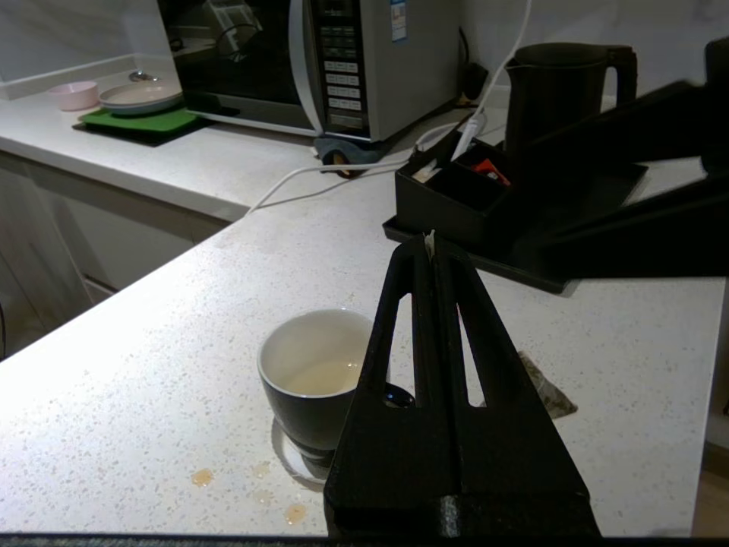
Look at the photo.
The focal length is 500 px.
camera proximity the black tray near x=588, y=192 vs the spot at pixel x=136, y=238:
black tray near x=588, y=192
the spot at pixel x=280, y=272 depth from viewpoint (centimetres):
61.5
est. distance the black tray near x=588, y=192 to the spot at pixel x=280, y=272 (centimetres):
44.5
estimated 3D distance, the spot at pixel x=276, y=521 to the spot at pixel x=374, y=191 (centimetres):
52.8
